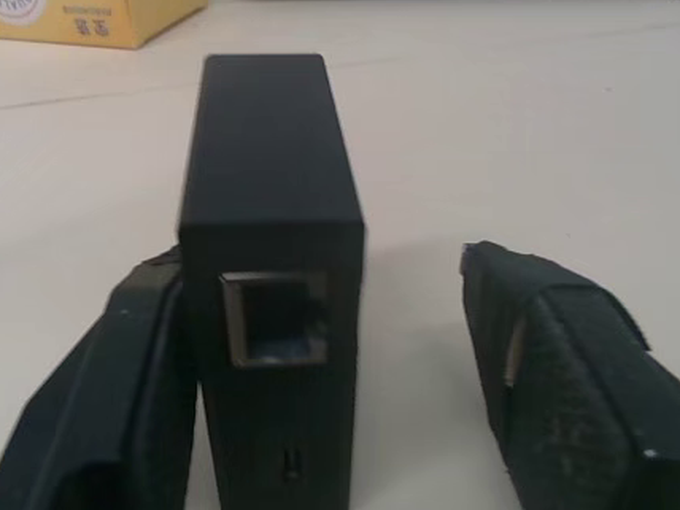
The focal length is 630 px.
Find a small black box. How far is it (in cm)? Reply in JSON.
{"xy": [272, 231], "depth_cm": 6.8}
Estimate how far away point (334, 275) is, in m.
0.071
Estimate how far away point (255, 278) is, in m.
0.070
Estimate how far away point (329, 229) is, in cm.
6.8
